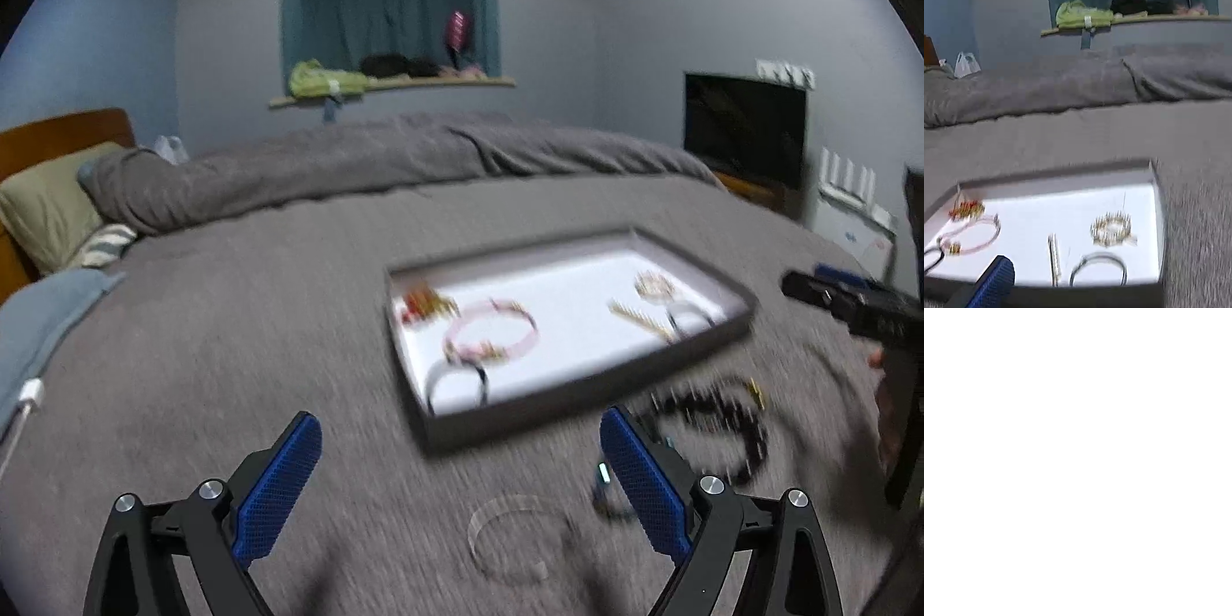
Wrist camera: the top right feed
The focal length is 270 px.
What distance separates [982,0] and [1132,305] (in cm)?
277.3

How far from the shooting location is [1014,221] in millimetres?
321

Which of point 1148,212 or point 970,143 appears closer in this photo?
point 1148,212

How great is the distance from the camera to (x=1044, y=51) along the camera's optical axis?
2325 millimetres

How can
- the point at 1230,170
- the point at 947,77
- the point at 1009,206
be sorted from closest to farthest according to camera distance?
the point at 1230,170 < the point at 1009,206 < the point at 947,77

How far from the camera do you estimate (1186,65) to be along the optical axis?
0.719 m

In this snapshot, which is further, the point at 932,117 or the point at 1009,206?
the point at 932,117

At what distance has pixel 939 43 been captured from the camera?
6.091ft

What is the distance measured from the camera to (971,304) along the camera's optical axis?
7.4 cm

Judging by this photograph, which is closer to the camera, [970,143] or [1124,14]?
[970,143]

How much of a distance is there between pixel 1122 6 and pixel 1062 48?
0.634m

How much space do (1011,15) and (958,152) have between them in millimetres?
2053

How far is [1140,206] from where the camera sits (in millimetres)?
287

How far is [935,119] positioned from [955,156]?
49.5cm

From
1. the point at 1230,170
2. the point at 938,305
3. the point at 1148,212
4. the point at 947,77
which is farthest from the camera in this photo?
the point at 947,77

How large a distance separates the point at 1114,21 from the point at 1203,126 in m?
1.936

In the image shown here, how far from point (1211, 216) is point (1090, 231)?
12.3 cm

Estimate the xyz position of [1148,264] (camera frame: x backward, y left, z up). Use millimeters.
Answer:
(-206, -56, -91)

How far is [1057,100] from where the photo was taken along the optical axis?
82.1 cm

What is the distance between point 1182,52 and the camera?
3.704ft

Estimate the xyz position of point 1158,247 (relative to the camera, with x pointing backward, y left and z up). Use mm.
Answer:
(-217, -67, -80)

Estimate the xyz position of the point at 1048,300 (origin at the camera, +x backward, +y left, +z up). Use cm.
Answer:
(-17.2, 2.4, -10.1)

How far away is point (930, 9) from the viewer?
1.723m
